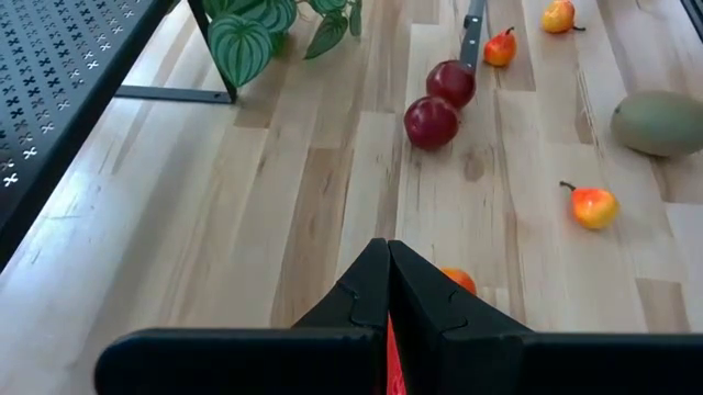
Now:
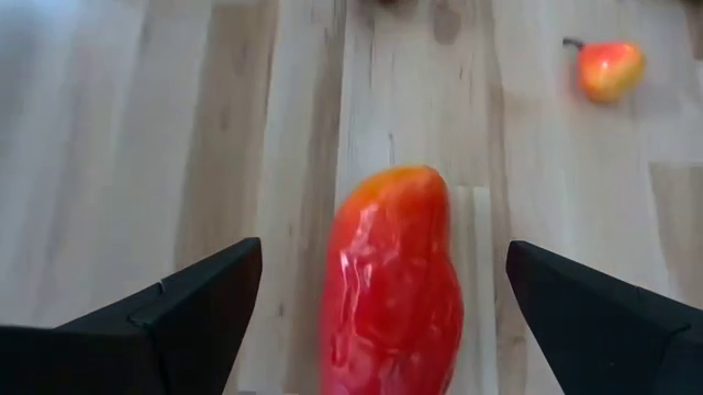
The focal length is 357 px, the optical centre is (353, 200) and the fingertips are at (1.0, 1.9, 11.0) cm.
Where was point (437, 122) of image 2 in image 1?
[467, 237]
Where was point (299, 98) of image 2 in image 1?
[366, 215]
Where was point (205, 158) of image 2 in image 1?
[297, 254]
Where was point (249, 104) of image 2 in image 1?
[331, 217]
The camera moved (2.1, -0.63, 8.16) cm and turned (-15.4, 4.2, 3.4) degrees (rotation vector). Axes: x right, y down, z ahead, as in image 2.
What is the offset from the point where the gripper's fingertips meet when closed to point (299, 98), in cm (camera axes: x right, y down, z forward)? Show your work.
In image 1: (366, 215)
Lens distortion: small
Corrected for the turn = (366, 215) rotated by (15.4, -4.2, -3.4) degrees = (338, 118)
Parallax in x = 338 − 299 = 39 px
Pixels from centre = 338 − 353 = -15 px
Depth = (focal length × move right − pixels from centre × move ahead) ÷ parallax = (357 × 2.1 − (-15) × 8.16) ÷ 39 = (749.7 − (-122.4)) ÷ 39 = 872.1 ÷ 39 = 22.4 cm
Right of the camera = (x − centre x) × depth ÷ focal length = (299 − 353) × 22.4 ÷ 357 = -3.4 cm
Down from the camera = (y − centre y) × depth ÷ focal length = (98 − 200) × 22.4 ÷ 357 = -6.4 cm
Offset = (right, down, depth) − fingertips = (-3.4, -6.4, 22.4) − (1.0, 1.9, 11.0) = (-4.4, -8.3, 11.4) cm
Is that point where the fingertips would close? no
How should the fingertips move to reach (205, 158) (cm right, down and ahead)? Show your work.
In image 1: (297, 254)
Lens distortion: small
Corrected for the turn = (297, 254) rotated by (15.4, -4.2, -3.4) degrees = (271, 162)
Parallax in x = 271 − 205 = 66 px
Pixels from centre = 271 − 353 = -82 px
Depth = (focal length × move right − pixels from centre × move ahead) ÷ parallax = (357 × 2.1 − (-82) × 8.16) ÷ 66 = (749.7 − (-669.12)) ÷ 66 = 1418.82 ÷ 66 = 21.5 cm
Right of the camera = (x − centre x) × depth ÷ focal length = (205 − 353) × 21.5 ÷ 357 = -8.9 cm
Down from the camera = (y − centre y) × depth ÷ focal length = (158 − 200) × 21.5 ÷ 357 = -2.5 cm
Offset = (right, down, depth) − fingertips = (-8.9, -2.5, 21.5) − (1.0, 1.9, 11.0) = (-9.9, -4.4, 10.5) cm
Is that point where the fingertips would close? no
